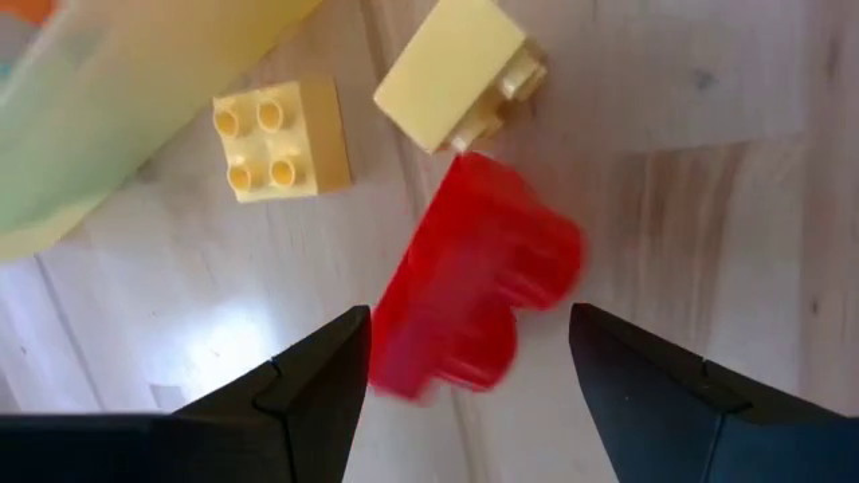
To put the red block located at (490, 262) where the pale yellow studded plastic block located at (278, 126) is, should it go right or left in the photo? Answer in JSON.
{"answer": "left"}

Assuming the red block located at (490, 262) stays put, should the pale yellow studded plastic block located at (278, 126) be carried down or up in the picture to reach it? Answer in JSON.
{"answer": "down"}

